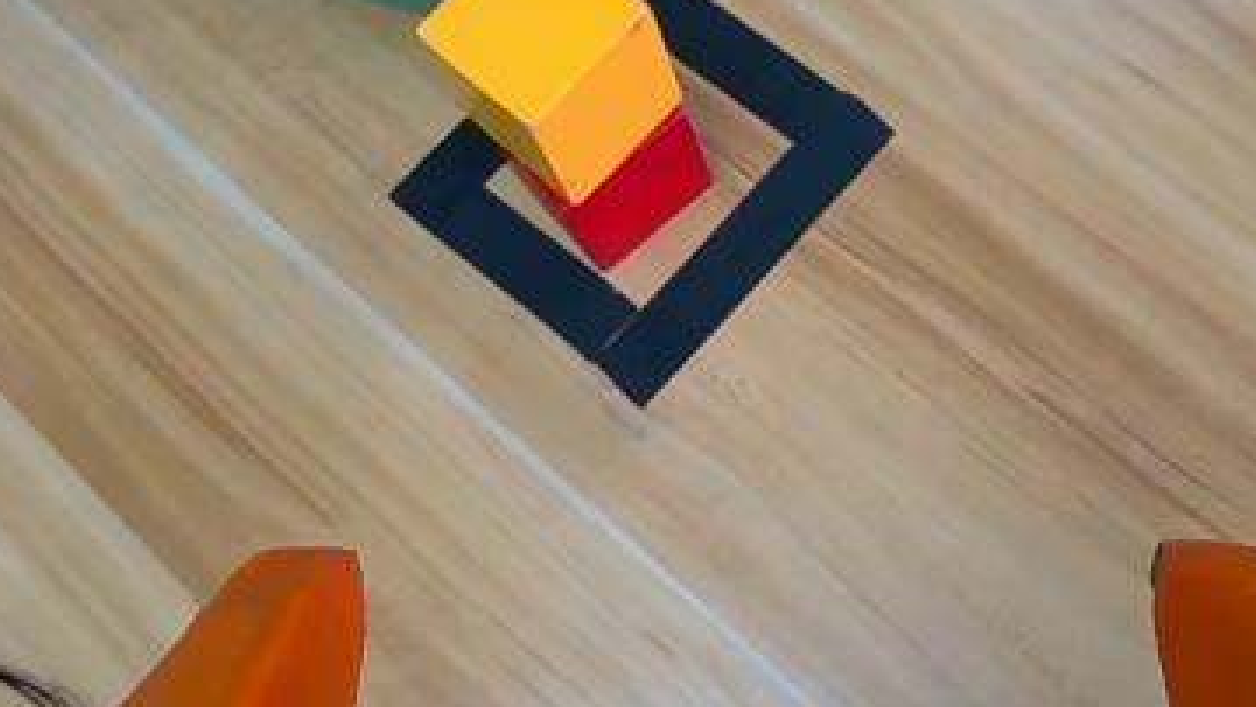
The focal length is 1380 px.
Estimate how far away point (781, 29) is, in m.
0.384
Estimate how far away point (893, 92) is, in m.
0.373
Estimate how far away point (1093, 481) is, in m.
0.340
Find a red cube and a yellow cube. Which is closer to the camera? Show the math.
Red cube: at (662, 173), depth ≈ 35.3 cm
Yellow cube: at (554, 50), depth ≈ 30.1 cm
Comparison: 30.1 < 35.3
Answer: yellow cube
